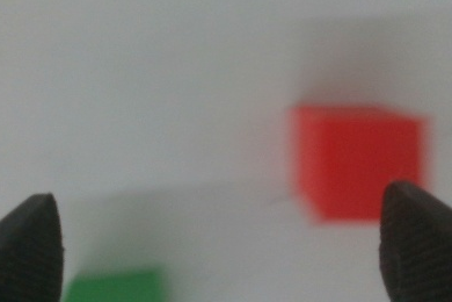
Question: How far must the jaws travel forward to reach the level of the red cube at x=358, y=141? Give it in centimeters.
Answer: 8.7

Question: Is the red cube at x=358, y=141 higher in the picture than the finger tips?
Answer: yes

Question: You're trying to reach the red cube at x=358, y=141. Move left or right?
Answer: right

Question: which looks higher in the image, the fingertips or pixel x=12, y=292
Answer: the fingertips

